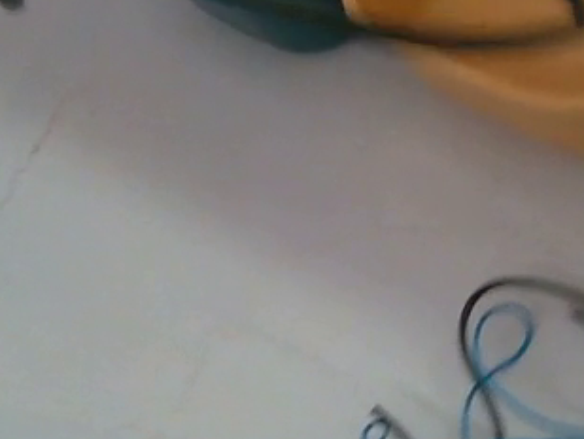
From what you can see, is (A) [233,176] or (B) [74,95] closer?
(A) [233,176]

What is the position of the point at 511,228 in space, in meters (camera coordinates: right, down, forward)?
(0.092, 0.004, 0.312)

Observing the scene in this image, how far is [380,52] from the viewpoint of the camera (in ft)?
1.256

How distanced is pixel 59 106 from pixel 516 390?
35.1 centimetres

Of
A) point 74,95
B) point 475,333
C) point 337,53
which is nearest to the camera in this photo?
point 475,333

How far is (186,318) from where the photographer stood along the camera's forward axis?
0.377 meters

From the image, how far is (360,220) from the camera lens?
1.147 ft

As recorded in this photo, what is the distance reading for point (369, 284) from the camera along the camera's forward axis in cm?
33.4

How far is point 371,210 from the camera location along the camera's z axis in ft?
1.144

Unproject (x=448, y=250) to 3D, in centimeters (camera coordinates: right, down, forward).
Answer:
(6.8, 1.4, 32.2)

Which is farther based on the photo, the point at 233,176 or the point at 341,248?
the point at 233,176

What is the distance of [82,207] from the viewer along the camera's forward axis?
0.447m

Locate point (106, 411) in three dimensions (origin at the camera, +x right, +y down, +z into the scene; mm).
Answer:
(-94, 98, 377)

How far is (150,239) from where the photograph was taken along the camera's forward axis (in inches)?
16.13

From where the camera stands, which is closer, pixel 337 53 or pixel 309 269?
pixel 309 269

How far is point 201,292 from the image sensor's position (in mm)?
379

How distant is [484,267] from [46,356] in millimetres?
247

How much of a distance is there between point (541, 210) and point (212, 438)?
178 mm

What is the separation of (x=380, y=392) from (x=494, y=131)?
126 millimetres

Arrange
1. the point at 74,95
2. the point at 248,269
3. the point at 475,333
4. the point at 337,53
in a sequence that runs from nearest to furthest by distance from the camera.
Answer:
the point at 475,333
the point at 248,269
the point at 337,53
the point at 74,95

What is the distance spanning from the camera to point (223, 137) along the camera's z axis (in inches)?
16.26

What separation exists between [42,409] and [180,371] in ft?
0.297

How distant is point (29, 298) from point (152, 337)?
0.101 m
